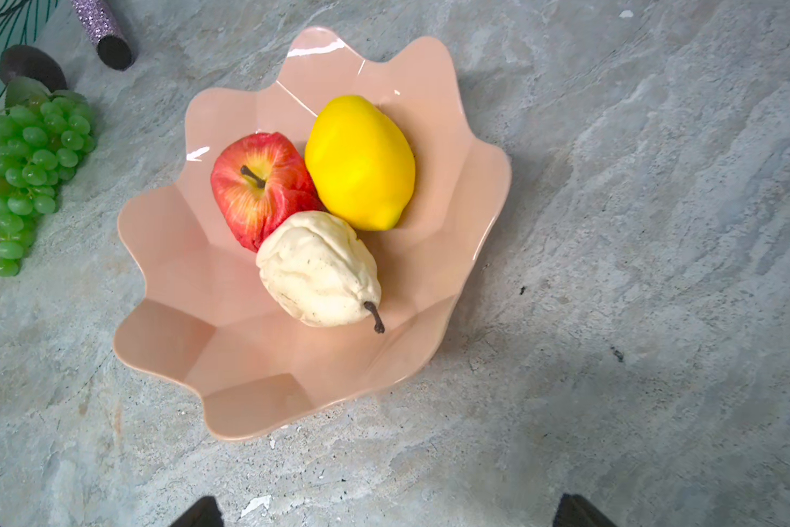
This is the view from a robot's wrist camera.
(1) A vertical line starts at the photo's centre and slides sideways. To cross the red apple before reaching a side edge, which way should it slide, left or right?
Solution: left
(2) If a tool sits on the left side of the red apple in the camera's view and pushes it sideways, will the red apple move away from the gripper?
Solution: no
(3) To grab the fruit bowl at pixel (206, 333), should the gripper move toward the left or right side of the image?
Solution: left
